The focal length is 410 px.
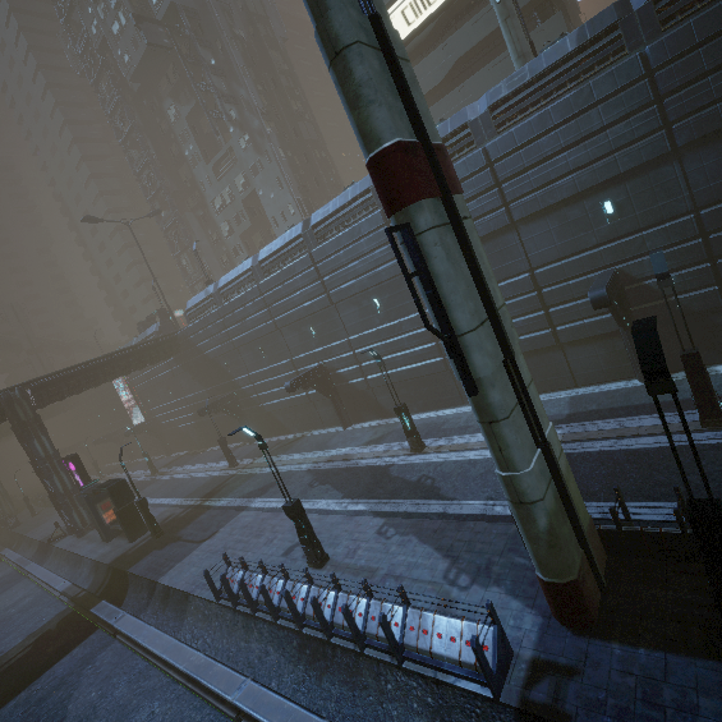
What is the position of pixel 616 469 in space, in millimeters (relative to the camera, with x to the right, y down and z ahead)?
(7869, 3319, 12850)

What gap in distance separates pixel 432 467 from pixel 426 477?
2.58ft

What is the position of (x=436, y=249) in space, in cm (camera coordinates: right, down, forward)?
(136, -203, 736)

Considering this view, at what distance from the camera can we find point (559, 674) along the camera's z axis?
8.02 meters

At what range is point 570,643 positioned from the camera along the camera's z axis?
8.46 metres

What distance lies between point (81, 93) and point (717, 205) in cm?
8706

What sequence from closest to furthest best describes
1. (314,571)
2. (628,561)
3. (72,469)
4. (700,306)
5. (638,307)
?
(628,561)
(314,571)
(700,306)
(638,307)
(72,469)

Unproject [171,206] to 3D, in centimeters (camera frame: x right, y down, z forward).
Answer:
(-2412, -1977, 5101)

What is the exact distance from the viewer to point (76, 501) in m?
31.0

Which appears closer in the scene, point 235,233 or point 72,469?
point 72,469

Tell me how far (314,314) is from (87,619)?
2024cm

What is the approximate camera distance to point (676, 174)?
1474 centimetres

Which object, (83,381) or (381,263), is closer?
(381,263)

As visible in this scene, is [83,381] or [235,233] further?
[235,233]

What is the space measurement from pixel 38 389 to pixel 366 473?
1041 inches

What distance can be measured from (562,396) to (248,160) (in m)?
41.1

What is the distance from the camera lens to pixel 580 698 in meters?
7.49

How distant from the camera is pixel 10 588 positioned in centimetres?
3009

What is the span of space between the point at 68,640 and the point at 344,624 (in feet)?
54.7

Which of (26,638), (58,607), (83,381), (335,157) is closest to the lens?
(26,638)

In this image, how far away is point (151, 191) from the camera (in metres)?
54.1

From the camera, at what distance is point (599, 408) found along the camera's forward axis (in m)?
16.8

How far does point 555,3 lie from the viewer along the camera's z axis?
25338 millimetres
